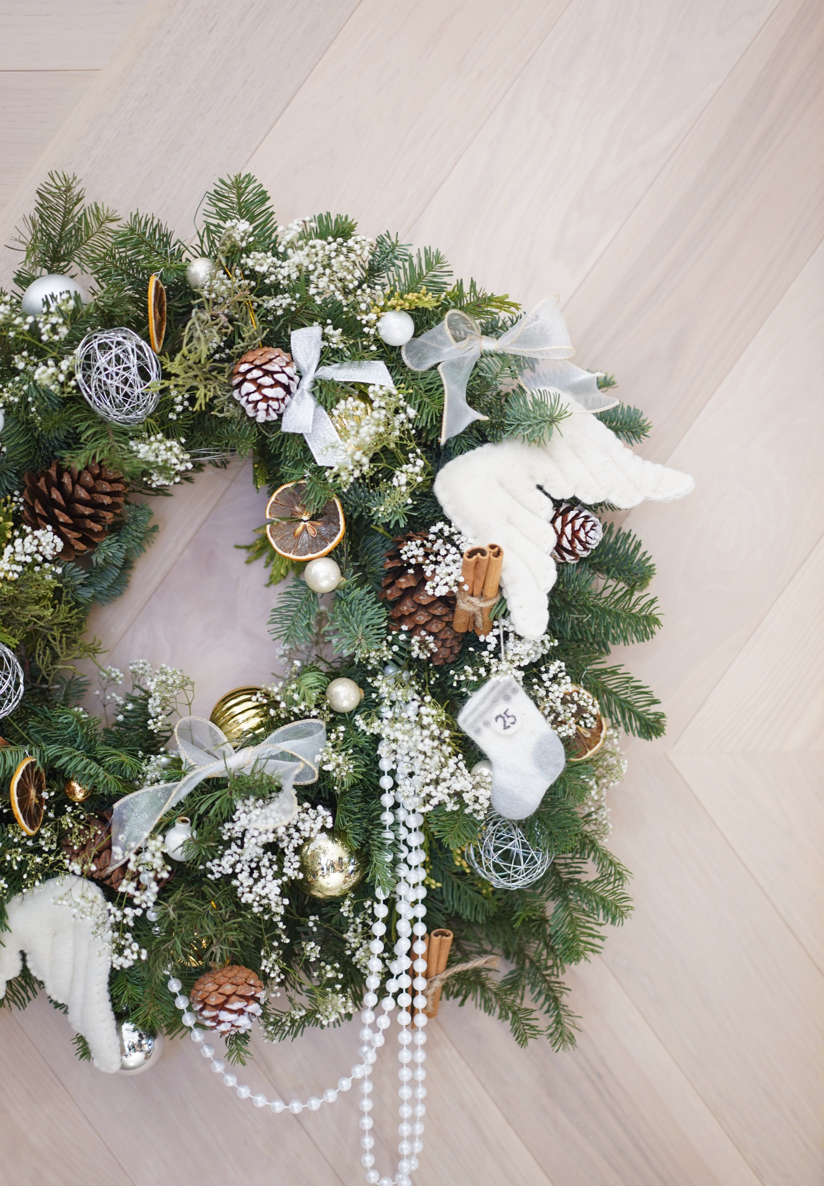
The estimated distance from the white felt stocking at x=513, y=745 to the brown pine cone at x=419, y=602 is 112 mm.
Relative to the camera, the white felt stocking at x=513, y=745 sits at a depth of 576 mm.
The z-distance from the camera to the brown pine cone at x=419, y=602 is 571 mm.
The estimated depth of the silver wire ball ornament at x=118, y=375 from the camera is 533 mm.
As far as I can tell, the point at x=87, y=78 is 627 mm from the camera.
The actual distance between the point at x=183, y=971 and the silver wire ball ornament at x=118, y=375 is close to 390 mm.
The point at x=526, y=107 appears at a camera distance of 645 mm.
